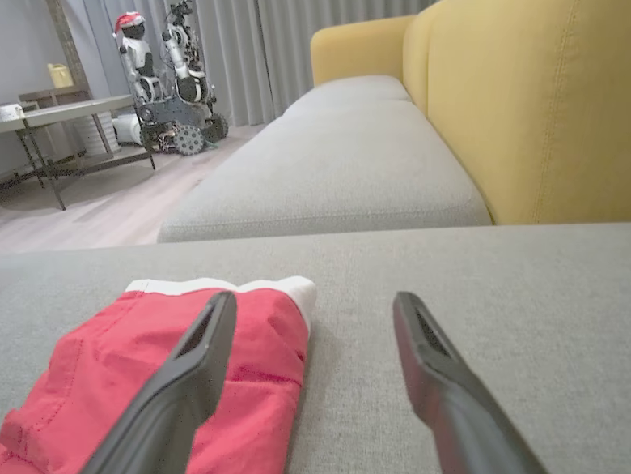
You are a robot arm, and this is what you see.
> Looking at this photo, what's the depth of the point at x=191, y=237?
About 65.4 cm.
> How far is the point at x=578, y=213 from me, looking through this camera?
About 52.4 cm.
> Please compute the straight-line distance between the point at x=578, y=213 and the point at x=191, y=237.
About 56.2 cm.
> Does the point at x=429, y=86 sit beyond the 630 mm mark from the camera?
Yes.
